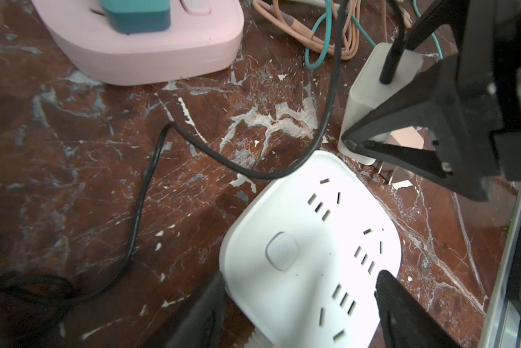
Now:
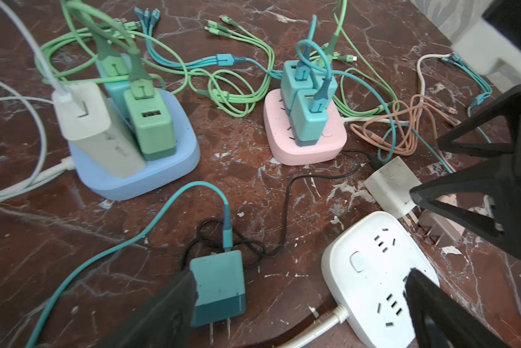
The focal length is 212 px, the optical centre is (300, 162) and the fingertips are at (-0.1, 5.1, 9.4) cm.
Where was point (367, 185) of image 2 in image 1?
[292, 110]
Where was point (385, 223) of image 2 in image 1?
[325, 171]
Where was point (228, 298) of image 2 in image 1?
out of view
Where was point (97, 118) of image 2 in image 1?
out of view
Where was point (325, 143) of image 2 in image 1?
[196, 28]
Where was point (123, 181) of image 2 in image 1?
out of view
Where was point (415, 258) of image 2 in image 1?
[369, 214]
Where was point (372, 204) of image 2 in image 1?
[301, 140]
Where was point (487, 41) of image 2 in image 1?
out of view
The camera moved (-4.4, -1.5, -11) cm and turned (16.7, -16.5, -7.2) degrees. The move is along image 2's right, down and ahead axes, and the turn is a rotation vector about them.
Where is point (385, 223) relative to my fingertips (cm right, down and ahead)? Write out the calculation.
Same point in image 1: (325, 171)
Lens distortion: small, but non-square pixels can throw off triangulation
Depth by eye ≈ 22.6 cm
Right of the camera ≈ 9.1 cm
Down from the camera ≈ 6.2 cm
Offset = (right, down, depth) - fingertips = (9.1, 6.2, 22.6) - (-0.1, 5.1, 9.4) = (9.2, 1.1, 13.2) cm
Between the fingers? no
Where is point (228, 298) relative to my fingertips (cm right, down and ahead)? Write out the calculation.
Same point in image 1: out of view, so can't triangulate
Depth by eye ≈ 16.6 cm
Right of the camera ≈ -5.7 cm
Down from the camera ≈ 10.0 cm
Offset = (right, down, depth) - fingertips = (-5.7, 10.0, 16.6) - (-0.1, 5.1, 9.4) = (-5.6, 4.9, 7.2) cm
Between the fingers? no
